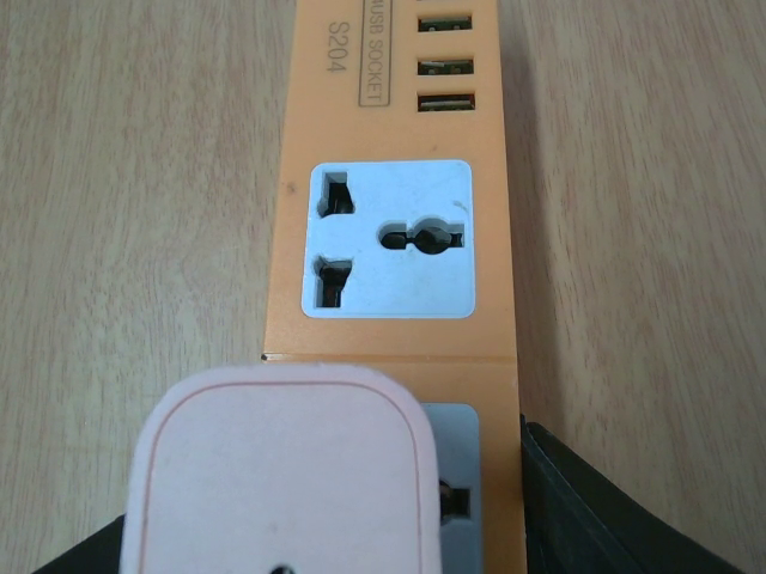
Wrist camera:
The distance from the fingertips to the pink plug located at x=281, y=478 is 2.2 inches.
